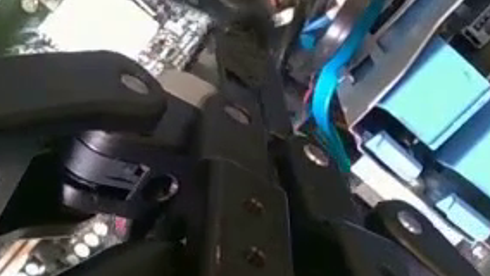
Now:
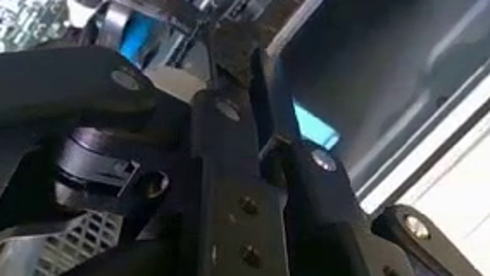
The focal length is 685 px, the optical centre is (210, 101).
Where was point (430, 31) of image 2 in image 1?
out of view
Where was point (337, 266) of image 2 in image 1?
on the gripper
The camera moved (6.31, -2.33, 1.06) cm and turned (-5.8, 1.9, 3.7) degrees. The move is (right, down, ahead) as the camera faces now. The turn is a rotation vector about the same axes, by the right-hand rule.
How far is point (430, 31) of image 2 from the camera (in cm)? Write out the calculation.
Match in image 1: out of view, so can't triangulate
Estimated depth ≈ 22.6 cm
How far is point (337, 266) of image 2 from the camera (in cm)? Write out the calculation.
Match in image 1: it moves with the camera, so can't triangulate
Estimated depth ≈ 9.4 cm
